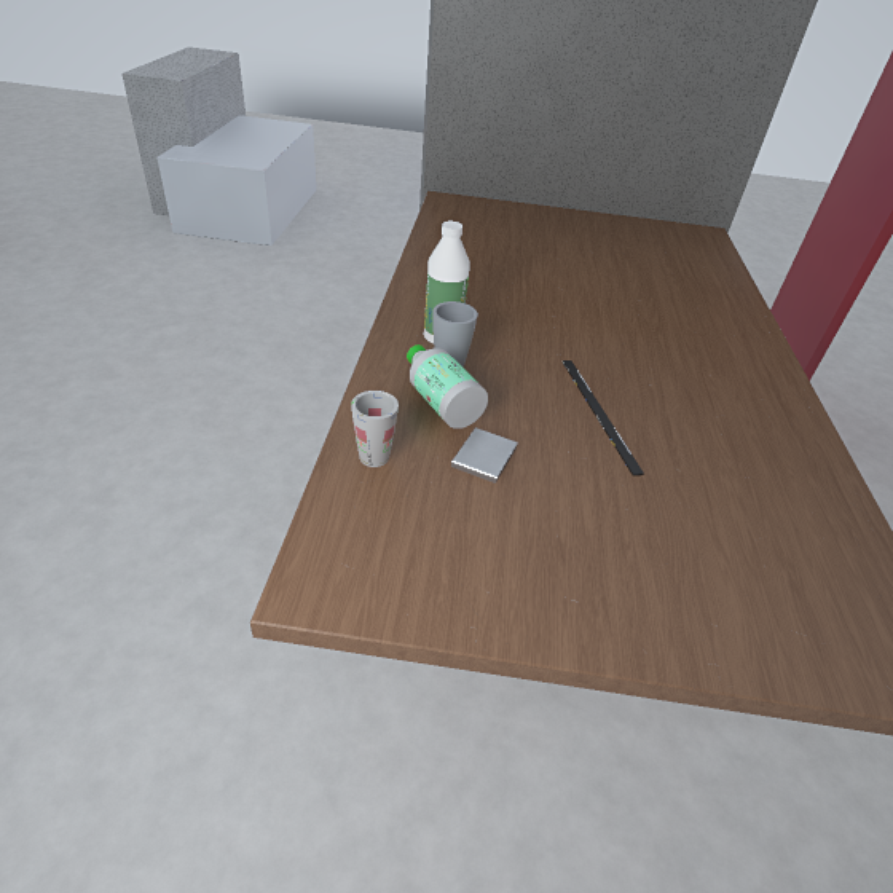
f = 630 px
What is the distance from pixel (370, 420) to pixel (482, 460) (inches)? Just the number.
6.2

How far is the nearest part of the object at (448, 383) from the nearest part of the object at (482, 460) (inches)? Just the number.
0.7

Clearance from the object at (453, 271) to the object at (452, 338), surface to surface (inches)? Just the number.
0.8

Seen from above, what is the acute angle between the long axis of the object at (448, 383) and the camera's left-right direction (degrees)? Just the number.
59

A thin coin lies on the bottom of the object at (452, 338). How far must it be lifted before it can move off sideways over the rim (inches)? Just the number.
3.4

